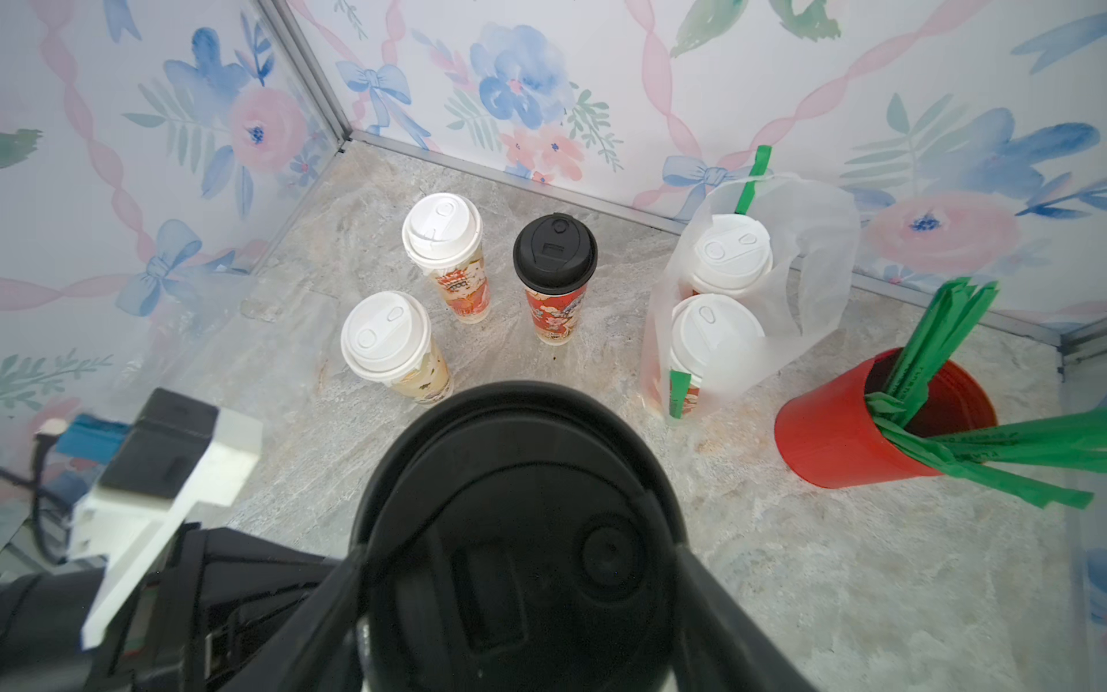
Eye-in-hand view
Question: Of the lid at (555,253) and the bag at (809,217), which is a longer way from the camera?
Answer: The lid.

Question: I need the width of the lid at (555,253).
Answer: About 8.6 cm.

